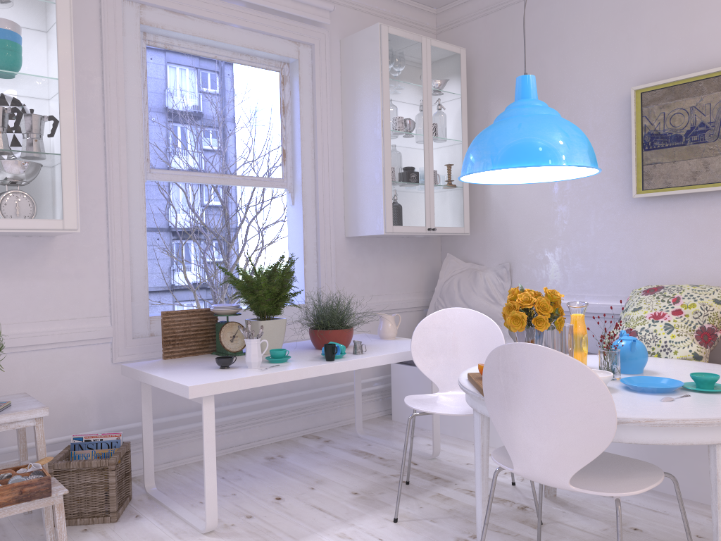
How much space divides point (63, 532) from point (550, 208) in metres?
3.22

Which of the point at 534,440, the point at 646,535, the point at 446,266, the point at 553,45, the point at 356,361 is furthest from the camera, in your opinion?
the point at 446,266

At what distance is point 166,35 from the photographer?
351 centimetres

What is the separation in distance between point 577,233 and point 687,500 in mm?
1717

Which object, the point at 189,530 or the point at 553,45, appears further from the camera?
the point at 553,45

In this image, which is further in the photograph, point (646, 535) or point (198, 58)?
point (198, 58)

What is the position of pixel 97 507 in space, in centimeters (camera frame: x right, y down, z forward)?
(-111, 100, 264)

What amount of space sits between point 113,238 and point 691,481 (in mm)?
2952

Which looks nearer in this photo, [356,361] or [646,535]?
[646,535]

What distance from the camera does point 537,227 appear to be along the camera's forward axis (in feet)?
13.6

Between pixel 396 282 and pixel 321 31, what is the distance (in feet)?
5.79

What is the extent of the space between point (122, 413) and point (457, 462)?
1.77 metres

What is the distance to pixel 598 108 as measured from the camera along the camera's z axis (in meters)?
3.79

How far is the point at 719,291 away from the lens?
312 cm

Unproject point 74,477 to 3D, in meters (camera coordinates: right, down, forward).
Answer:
(-1.20, 0.87, 2.63)

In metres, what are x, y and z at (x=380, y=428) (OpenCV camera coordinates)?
(0.13, 1.01, 3.99)

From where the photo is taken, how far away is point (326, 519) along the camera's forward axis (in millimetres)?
2620

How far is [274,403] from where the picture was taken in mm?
3828

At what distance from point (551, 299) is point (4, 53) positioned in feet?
7.79

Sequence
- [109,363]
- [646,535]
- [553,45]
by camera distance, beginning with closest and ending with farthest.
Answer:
[646,535] < [109,363] < [553,45]

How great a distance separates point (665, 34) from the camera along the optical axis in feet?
11.4

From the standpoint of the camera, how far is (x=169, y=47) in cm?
354

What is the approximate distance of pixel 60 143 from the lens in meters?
2.67
